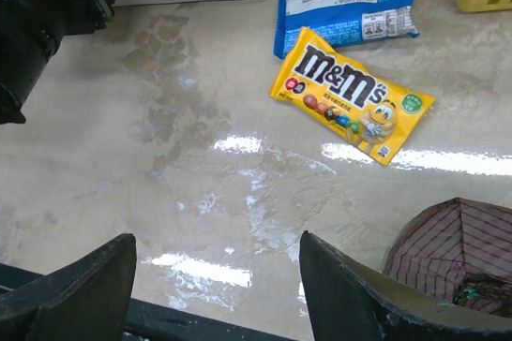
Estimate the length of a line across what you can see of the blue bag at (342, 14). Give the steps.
Actual span ~ 11.1 cm
Edges: (276, 25), (412, 3)
Apparent span = sqrt((412 - 276)**2 + (25 - 3)**2) = 138 px
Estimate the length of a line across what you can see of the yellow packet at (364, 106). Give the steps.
Actual span ~ 12.7 cm
Edges: (283, 61), (411, 132)
Apparent span = sqrt((411 - 283)**2 + (132 - 61)**2) = 146 px
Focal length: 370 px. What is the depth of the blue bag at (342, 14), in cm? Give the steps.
Depth = focal length * actual span / apparent span = 370 * 11.1 / 138 = 29.8 cm
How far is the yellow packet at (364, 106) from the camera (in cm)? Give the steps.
Depth = focal length * actual span / apparent span = 370 * 12.7 / 146 = 32.2 cm
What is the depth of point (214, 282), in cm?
37.0
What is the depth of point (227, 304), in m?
0.363
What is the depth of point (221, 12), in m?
0.380
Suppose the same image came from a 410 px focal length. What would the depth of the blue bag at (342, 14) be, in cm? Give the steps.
Depth = focal length * actual span / apparent span = 410 * 11.1 / 138 = 33.0 cm
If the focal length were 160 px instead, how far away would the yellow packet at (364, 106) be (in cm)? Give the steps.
Depth = focal length * actual span / apparent span = 160 * 12.7 / 146 = 13.9 cm
